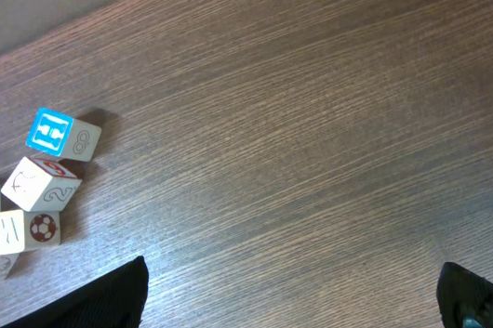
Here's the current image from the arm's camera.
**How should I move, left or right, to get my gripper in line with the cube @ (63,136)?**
left

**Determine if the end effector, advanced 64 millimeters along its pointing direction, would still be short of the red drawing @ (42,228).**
yes

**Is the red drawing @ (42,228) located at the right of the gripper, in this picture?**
no

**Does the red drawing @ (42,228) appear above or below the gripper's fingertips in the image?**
above

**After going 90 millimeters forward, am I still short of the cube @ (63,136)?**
yes

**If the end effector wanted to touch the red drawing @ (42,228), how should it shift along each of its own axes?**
left by 188 millimeters, down by 63 millimeters and forward by 110 millimeters

